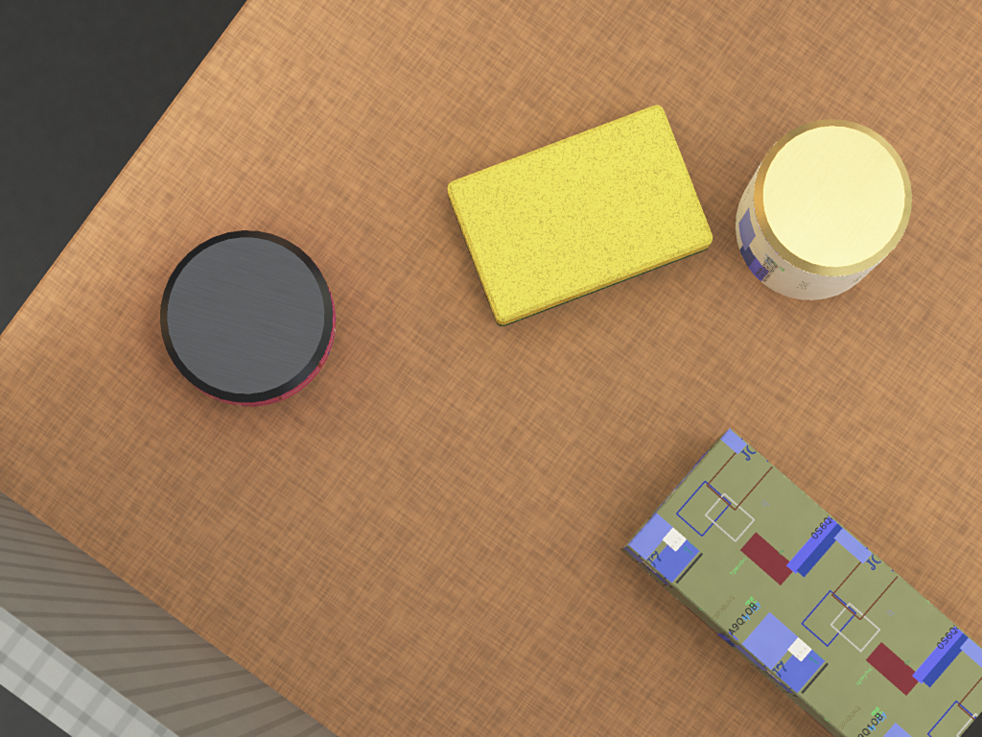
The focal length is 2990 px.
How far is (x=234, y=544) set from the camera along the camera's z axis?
1.485 metres

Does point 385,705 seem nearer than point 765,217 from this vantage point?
No

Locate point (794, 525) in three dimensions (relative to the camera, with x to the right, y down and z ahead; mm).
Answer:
(144, 74, 1415)

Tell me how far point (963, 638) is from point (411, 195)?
351 mm

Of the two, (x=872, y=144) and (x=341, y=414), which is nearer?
(x=872, y=144)

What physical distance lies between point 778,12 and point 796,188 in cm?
15.3

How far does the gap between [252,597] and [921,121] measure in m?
0.412

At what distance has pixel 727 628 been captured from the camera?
1.411 metres

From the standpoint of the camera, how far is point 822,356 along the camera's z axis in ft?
4.900

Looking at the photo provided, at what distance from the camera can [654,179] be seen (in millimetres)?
1474

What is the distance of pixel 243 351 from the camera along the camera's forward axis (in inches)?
57.40

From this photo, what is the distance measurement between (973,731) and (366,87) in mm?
892

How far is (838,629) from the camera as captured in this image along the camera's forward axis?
55.56 inches

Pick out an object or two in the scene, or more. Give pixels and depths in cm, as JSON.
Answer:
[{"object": "sponge", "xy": [579, 215], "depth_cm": 147.2}]

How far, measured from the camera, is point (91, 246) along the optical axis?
149.8 cm

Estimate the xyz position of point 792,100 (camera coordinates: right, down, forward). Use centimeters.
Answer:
(15.2, -13.5, 150.5)

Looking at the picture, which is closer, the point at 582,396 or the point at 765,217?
the point at 765,217

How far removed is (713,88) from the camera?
1.505 metres
